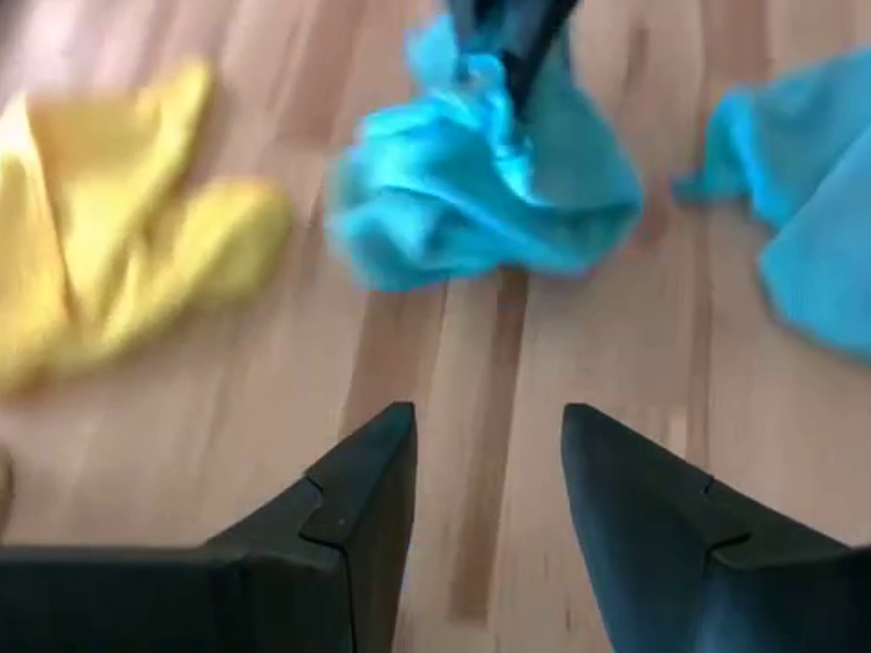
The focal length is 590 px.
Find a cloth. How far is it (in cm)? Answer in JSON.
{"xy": [478, 189], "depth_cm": 26.9}
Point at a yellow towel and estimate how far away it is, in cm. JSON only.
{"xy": [62, 254], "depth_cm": 32.9}
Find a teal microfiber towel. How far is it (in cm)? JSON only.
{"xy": [864, 151], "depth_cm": 31.8}
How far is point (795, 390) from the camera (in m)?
0.298
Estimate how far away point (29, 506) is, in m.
0.306
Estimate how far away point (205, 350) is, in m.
0.327
